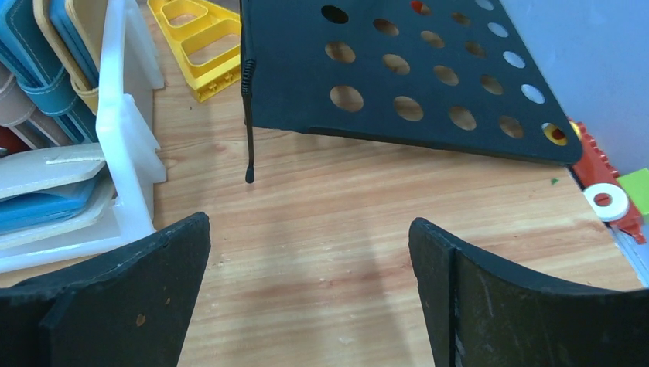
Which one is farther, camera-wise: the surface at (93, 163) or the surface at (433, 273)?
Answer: the surface at (93, 163)
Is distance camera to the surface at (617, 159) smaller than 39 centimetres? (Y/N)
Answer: Y
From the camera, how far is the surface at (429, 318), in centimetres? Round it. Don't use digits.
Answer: twelve centimetres
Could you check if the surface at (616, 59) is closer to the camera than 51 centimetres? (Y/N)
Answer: Y
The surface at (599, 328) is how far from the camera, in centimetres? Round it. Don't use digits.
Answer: five centimetres
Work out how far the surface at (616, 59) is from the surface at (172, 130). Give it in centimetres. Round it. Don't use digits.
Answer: thirty-five centimetres
